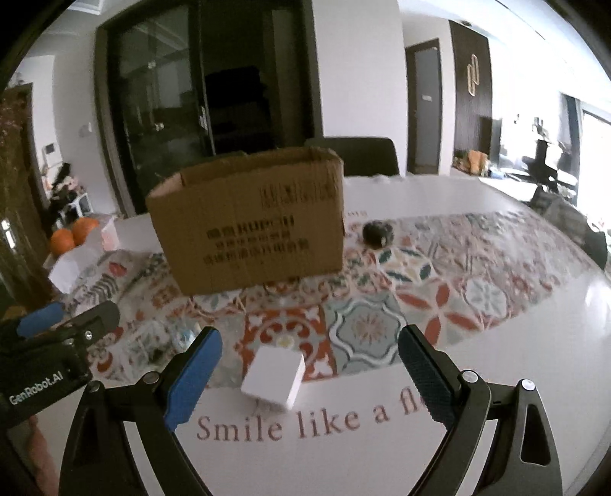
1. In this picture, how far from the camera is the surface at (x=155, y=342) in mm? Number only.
240
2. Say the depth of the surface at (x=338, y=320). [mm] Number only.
260
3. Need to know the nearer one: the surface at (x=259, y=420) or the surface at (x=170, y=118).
surface at (x=259, y=420)
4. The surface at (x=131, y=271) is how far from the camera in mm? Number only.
331
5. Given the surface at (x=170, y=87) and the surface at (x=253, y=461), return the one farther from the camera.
surface at (x=170, y=87)
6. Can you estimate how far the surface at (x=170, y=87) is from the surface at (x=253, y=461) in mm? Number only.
1840
